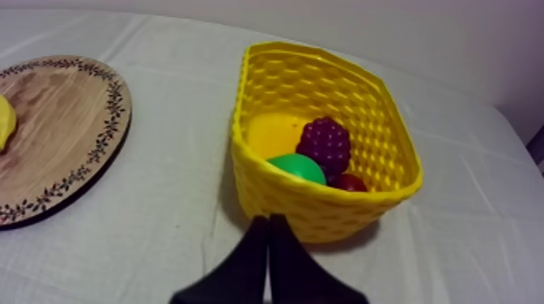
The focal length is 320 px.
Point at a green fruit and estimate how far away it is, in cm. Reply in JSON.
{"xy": [297, 162], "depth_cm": 28.9}
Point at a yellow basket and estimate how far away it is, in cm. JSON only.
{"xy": [299, 82], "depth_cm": 40.0}
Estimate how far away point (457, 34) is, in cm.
59.5
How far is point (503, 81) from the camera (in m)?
0.668
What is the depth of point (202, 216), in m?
0.296
